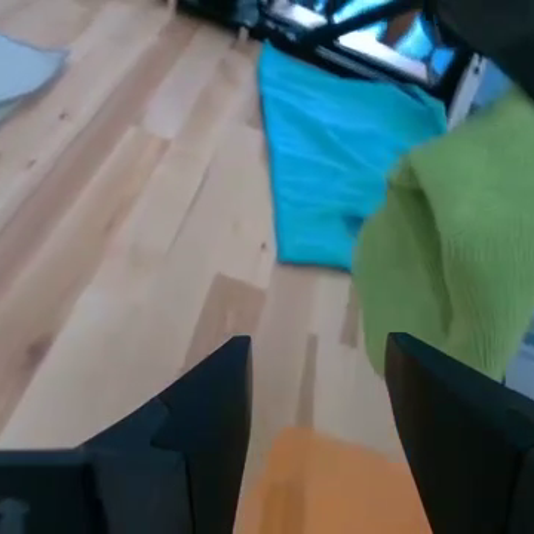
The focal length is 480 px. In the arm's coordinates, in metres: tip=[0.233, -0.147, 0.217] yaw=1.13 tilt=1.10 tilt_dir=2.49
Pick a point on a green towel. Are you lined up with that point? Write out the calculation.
Green towel: pixel (491, 239)
Where the gripper would land, going straight down: below the image
Offset right in the image ≈ 0.078 m
Offset up in the image ≈ 0.068 m
Image right, in the arm's axes = (cos(yaw), sin(yaw)) = (cos(1.13), sin(1.13)) = (0.427, 0.904)
Image up, in the arm's axes = (-sin(yaw), cos(yaw)) = (-0.904, 0.427)
Move = offset right × image right + offset up × image up = 0.078 × (0.427, 0.904) + 0.068 × (-0.904, 0.427) = (-0.028, 0.100) m
Target = tip + move = (0.233, -0.147) + (-0.028, 0.100) = (0.205, -0.047) m
Length of the move = √((-0.028)² + 0.100²) = 0.104 m
Lined up (within 0.02 m)? 0.104 ≥ 0.02, so no
